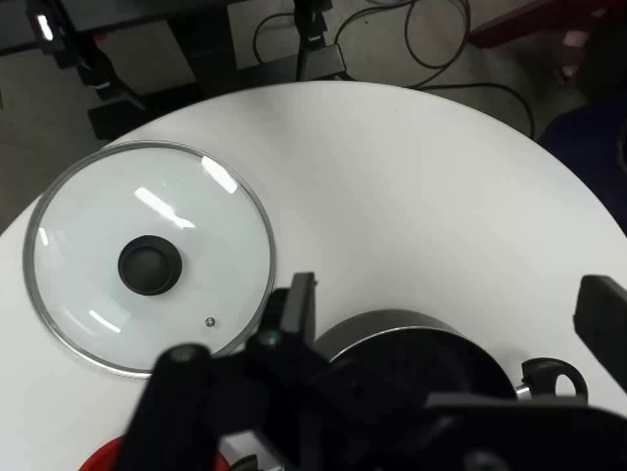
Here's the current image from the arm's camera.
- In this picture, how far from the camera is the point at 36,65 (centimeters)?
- 123.2 centimeters.
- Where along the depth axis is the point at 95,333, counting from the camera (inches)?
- 20.6 inches.
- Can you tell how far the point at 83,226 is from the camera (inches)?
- 20.2 inches.
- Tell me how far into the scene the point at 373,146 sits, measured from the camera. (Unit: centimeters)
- 53.3 centimeters.
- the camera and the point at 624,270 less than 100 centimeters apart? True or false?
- True.
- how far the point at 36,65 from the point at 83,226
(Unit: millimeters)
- 932 millimeters.
